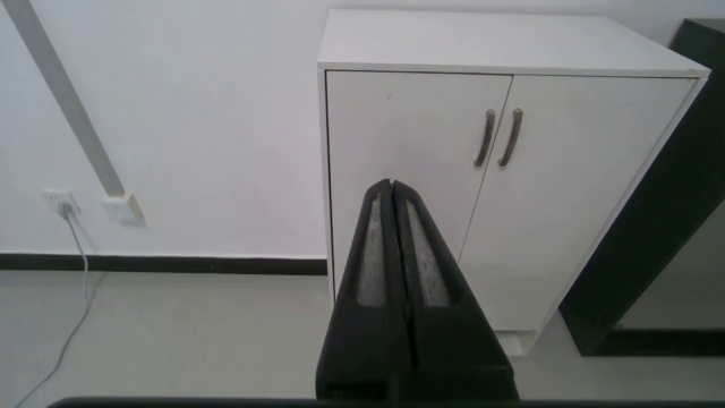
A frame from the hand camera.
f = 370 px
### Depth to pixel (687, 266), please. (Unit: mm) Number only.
748

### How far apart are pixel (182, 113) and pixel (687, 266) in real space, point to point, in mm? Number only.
1099

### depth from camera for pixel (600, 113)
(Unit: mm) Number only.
512

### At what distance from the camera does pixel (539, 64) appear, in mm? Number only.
470

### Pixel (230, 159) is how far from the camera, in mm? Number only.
874

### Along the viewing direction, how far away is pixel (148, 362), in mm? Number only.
946

